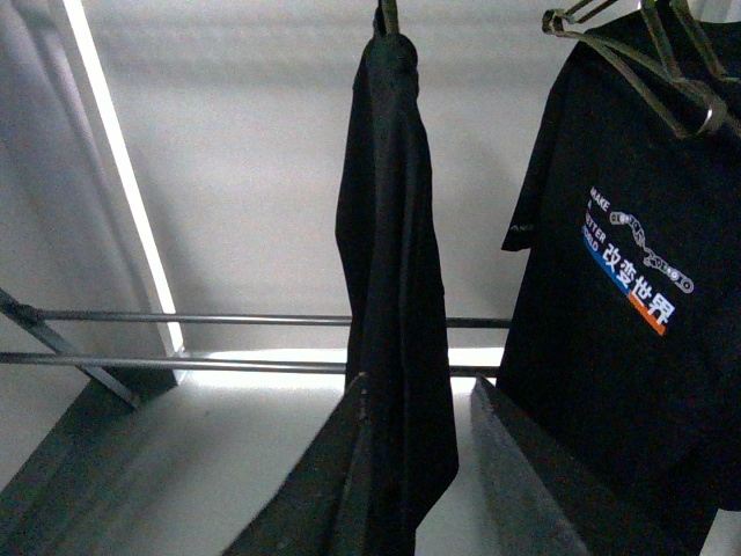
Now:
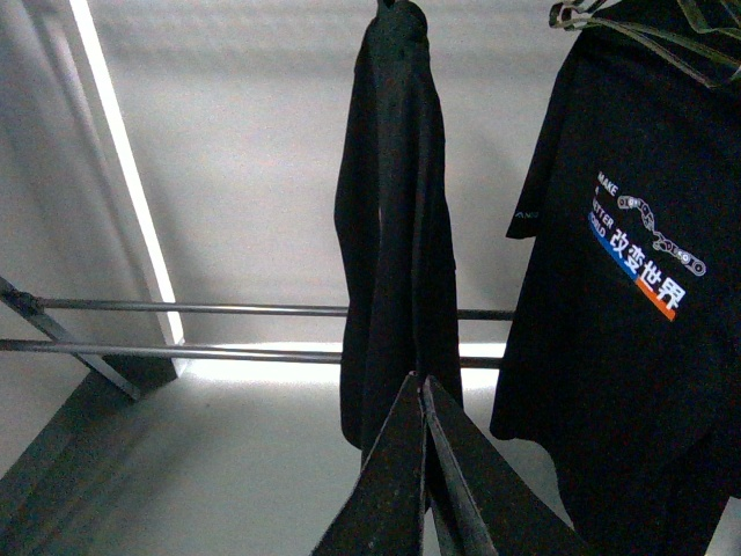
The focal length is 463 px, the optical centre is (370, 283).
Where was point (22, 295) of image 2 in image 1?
[23, 307]
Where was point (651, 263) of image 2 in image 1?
[642, 278]
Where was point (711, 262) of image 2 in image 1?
[698, 280]
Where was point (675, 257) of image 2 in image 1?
[665, 274]
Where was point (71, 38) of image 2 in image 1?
[69, 52]
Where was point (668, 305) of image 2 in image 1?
[658, 320]
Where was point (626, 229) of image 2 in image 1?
[618, 245]
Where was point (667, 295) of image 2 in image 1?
[657, 311]
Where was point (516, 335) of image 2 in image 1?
[513, 345]
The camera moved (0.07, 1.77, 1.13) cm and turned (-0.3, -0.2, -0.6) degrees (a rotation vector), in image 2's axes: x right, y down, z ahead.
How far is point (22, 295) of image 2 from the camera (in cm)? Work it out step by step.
Match in image 1: (23, 307)
Lens distortion: small
Without the rotation = (23, 307) rotated by (0.3, 0.2, 0.6) degrees = (25, 301)
Shift in y = 301 - 295 = 6 px, too small to triangulate
Depth by eye ~ 130.5 cm
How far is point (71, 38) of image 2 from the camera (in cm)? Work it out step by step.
Match in image 1: (69, 52)
Lens distortion: small
Without the rotation = (69, 52) rotated by (0.3, 0.2, 0.6) degrees = (73, 46)
Shift in y = 46 - 38 = 8 px, too small to triangulate
Depth by eye ~ 115.5 cm
